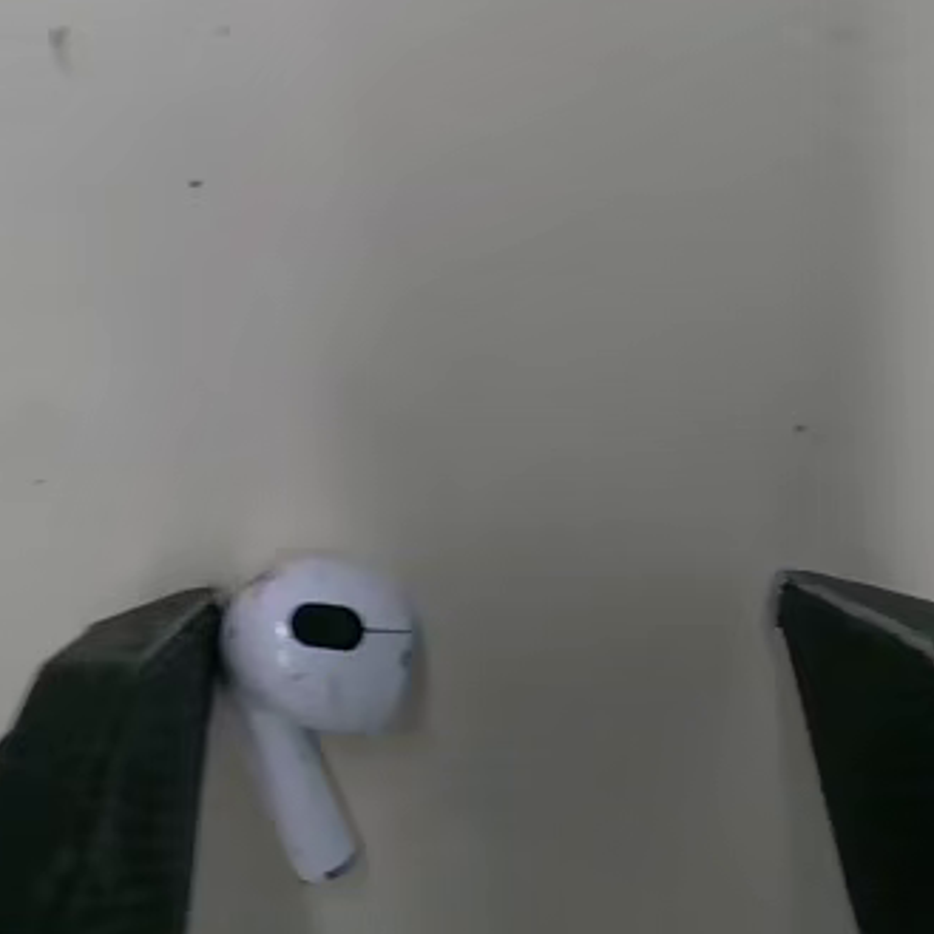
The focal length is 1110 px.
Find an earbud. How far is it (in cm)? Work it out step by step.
Location: (319, 648)
Opposite edges: (270, 808), (343, 560)
Apparent span = √((343 − 270)² + (808 − 560)²) = 259 px
Physical span ≈ 2.4 cm
Distance = focal length × physical span ÷ apparent span = 1110 × 2.4 ÷ 259 = 10.3 cm
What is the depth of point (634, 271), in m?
0.100
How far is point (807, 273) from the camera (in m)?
0.102
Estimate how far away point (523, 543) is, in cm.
10.3
